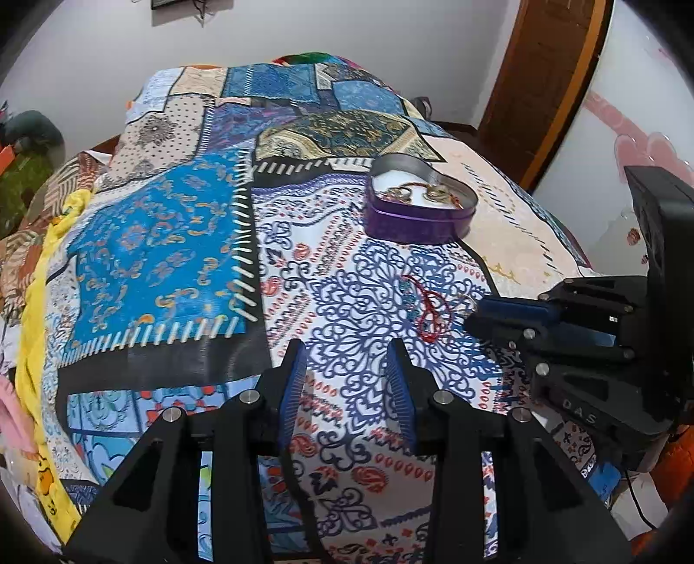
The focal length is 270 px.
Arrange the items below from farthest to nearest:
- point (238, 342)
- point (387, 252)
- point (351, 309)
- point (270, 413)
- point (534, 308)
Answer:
1. point (387, 252)
2. point (351, 309)
3. point (238, 342)
4. point (534, 308)
5. point (270, 413)

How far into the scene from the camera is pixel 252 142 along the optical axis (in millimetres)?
304

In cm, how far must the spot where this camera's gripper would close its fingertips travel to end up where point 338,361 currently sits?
2.6

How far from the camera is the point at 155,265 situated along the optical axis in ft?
0.528

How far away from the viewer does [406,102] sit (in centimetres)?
64.7

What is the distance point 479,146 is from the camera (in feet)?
5.900

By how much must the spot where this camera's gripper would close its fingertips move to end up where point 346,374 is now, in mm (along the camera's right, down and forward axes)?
(-1, 20, 16)

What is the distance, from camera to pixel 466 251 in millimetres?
201

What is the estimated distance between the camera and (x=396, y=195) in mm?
201

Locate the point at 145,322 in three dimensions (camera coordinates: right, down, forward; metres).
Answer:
(-0.131, 0.028, 0.135)

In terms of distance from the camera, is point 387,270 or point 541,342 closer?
point 541,342

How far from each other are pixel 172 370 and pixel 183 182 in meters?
0.207

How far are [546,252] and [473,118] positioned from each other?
228.7cm

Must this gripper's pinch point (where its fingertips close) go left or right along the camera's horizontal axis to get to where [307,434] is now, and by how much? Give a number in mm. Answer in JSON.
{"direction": "left", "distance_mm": 21}

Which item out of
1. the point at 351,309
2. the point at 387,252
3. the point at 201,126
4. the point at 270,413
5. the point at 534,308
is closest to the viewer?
the point at 270,413

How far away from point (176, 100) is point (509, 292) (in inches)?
27.62

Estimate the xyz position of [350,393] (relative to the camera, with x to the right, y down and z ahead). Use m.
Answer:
(0.001, 0.063, 0.138)

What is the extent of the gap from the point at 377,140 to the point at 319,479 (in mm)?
347

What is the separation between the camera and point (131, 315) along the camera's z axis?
13.5 centimetres

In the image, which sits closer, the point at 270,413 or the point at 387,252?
the point at 270,413

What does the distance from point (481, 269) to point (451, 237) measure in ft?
0.119

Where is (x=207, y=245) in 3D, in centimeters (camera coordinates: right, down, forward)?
(-11.0, -2.6, 18.7)

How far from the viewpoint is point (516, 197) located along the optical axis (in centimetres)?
29.2

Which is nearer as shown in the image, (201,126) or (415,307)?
(415,307)

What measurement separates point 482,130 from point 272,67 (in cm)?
188.3

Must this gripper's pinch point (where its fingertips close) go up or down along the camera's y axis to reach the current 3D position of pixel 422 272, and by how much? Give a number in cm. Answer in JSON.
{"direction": "up", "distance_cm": 4.0}

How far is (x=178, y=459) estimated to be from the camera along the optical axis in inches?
1.87
